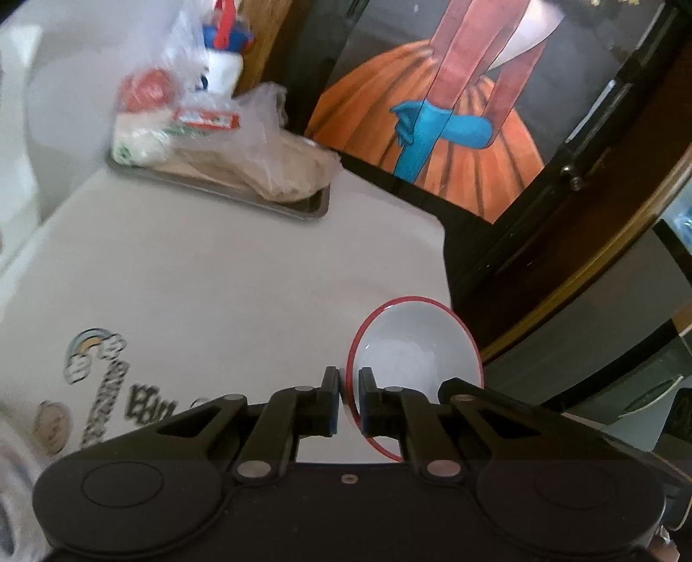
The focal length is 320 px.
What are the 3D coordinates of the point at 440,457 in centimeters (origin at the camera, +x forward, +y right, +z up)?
(6.2, 2.0, -3.4)

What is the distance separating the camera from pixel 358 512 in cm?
4.7

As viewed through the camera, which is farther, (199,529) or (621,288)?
(621,288)

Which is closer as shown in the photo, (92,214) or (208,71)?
(92,214)

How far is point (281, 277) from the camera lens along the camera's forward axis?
32.2 cm

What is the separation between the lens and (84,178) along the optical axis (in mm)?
270

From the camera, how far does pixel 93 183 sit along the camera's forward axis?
0.276 meters

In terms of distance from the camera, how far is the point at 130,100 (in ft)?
0.878

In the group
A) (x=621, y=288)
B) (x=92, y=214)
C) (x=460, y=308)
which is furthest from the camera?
(x=460, y=308)

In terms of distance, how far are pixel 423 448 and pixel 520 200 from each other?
0.949m

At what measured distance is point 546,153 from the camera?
27.24 inches

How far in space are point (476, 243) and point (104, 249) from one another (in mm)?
970

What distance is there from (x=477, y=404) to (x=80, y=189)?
16.59 inches

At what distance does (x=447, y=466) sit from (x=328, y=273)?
0.306 m

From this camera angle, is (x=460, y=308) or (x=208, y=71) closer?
(x=208, y=71)

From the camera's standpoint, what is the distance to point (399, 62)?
1.842 feet

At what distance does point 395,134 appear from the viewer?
0.705 m

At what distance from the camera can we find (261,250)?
332mm

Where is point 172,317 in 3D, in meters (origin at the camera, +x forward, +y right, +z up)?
(0.245, -0.149, -0.015)

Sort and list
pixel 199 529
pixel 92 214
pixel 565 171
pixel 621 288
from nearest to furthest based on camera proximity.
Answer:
pixel 199 529 → pixel 92 214 → pixel 621 288 → pixel 565 171

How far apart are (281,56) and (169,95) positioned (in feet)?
0.976

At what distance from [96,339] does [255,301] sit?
5.95 inches

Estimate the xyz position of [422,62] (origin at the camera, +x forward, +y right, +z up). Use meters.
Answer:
(0.556, 0.161, 0.518)
